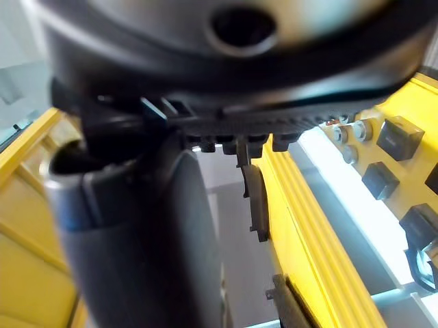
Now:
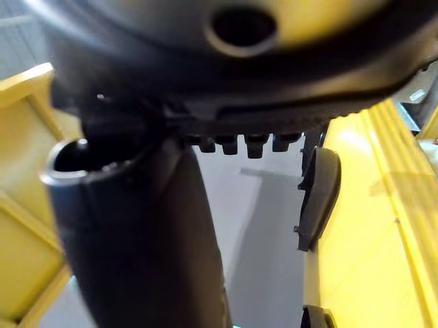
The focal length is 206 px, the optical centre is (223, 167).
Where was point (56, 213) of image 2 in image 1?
on the gripper
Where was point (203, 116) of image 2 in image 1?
on the gripper
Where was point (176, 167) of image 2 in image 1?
on the gripper
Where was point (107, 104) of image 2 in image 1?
on the gripper
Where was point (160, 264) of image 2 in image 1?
on the gripper
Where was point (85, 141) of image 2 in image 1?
on the gripper
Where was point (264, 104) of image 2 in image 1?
on the gripper
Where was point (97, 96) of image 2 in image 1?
on the gripper
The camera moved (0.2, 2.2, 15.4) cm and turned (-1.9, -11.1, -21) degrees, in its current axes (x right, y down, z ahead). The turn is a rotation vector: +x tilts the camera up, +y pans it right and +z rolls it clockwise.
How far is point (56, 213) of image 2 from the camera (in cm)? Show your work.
Same point in image 1: it moves with the camera, so can't triangulate
Depth by eye ~ 5.0 cm
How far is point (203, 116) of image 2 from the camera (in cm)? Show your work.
Same point in image 1: it moves with the camera, so can't triangulate
Depth by eye ~ 6.0 cm
